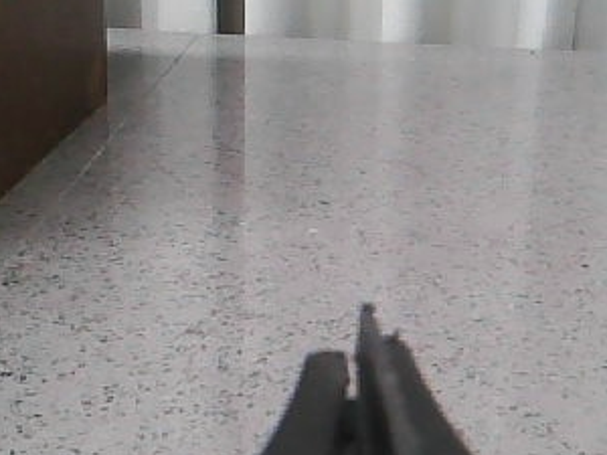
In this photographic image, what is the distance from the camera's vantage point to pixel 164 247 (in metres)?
0.422

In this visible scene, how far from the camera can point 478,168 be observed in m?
0.526

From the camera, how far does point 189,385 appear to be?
1.076 ft

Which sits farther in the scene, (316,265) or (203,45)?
(203,45)

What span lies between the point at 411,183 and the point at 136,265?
0.158 metres

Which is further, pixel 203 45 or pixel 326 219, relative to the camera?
pixel 203 45

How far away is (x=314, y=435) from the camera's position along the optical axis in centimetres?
9.2

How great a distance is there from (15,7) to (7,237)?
110 mm

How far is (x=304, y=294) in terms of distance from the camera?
387 millimetres

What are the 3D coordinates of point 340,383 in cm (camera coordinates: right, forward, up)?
(0.4, 10.3, -1.6)

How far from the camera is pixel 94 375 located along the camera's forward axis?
333mm

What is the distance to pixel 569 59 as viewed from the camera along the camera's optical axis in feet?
2.512

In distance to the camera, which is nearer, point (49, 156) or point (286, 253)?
point (286, 253)

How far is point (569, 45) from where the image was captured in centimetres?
80.1

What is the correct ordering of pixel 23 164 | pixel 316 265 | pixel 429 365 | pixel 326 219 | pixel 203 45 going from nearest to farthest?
pixel 429 365 < pixel 316 265 < pixel 326 219 < pixel 23 164 < pixel 203 45

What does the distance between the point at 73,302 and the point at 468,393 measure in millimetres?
150

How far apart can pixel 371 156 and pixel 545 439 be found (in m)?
0.257

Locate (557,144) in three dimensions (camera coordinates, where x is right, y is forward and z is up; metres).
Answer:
(0.146, 0.566, 0.048)

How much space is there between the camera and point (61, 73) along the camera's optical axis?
530 millimetres

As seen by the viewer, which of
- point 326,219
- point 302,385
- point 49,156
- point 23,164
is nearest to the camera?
point 302,385

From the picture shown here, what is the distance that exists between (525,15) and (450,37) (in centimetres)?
6.2

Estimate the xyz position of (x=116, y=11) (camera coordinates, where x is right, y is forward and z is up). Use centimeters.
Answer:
(-15.2, 80.8, 17.6)

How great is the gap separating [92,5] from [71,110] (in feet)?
0.216
